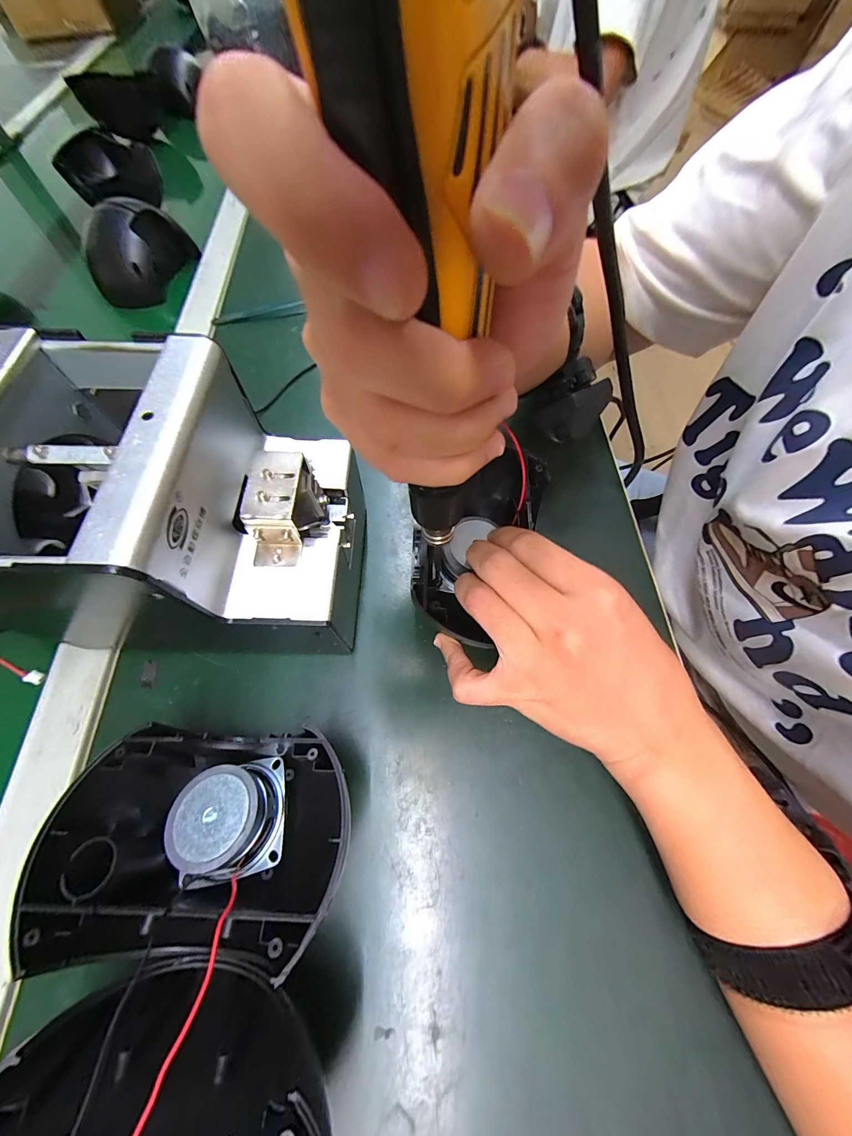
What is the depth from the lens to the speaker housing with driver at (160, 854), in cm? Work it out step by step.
Edge pixels: (29, 852), (346, 852)
Actual span parallel to the image plane ~ 16.1 cm
Span in the image = 346 - 29 = 317 px
Focal length ~ 360 px
Depth = focal length * actual span / span in the image = 360 * 16.1 / 317 = 18.3 cm
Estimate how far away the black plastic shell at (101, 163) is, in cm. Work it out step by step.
Edge pixels: (54, 167), (158, 168)
Actual span parallel to the image plane ~ 13.7 cm
Span in the image = sqrt((158 - 54)**2 + (168 - 167)**2) = 104 px
Depth = focal length * actual span / span in the image = 360 * 13.7 / 104 = 47.4 cm
